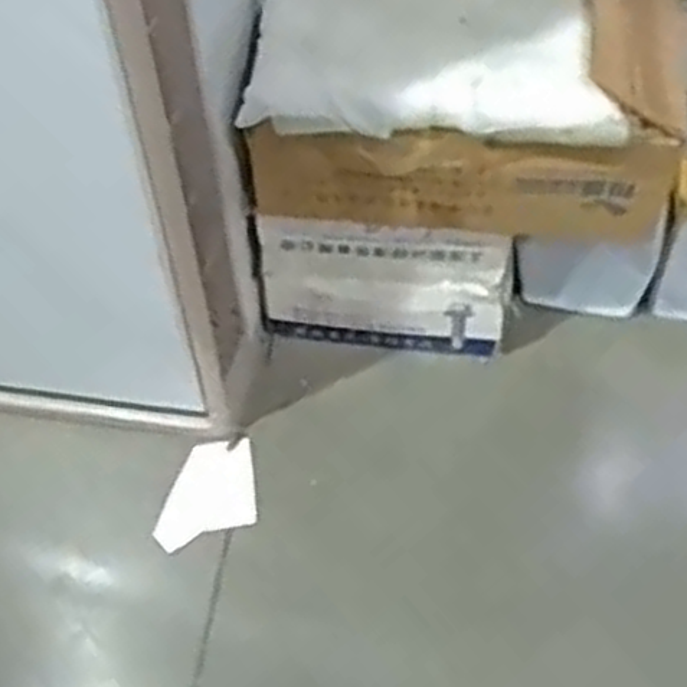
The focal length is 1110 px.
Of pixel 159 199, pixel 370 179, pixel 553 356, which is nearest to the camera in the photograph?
pixel 159 199

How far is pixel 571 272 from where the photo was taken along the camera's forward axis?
1.659 metres

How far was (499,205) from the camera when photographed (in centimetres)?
138.7

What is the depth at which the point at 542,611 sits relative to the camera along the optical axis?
1.371 metres

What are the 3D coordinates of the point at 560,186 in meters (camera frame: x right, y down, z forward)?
(0.259, -0.189, 1.340)

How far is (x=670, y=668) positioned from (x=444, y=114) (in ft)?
2.242

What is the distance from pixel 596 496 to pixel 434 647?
1.429ft

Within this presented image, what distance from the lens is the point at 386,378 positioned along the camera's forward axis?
5.518 feet

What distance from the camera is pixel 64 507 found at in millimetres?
1563

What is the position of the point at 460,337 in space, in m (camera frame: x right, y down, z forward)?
(0.168, -0.010, 1.638)

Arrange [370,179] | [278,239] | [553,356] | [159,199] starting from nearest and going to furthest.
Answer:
[159,199]
[370,179]
[278,239]
[553,356]

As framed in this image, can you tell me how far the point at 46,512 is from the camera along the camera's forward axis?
5.122 ft

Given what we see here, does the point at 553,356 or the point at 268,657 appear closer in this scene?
the point at 268,657

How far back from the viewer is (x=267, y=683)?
1395 millimetres

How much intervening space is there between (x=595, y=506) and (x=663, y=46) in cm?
71.9

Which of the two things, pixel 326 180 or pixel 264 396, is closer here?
pixel 326 180

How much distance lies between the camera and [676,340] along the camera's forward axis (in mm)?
1683

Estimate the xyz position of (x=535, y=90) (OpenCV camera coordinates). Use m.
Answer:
(0.214, -0.283, 1.240)

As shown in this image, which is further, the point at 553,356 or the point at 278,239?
the point at 553,356

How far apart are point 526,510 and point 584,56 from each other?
72.6cm

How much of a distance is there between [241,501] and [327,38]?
65.1 centimetres

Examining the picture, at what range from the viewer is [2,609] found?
150.4 cm

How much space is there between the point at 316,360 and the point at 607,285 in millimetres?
440
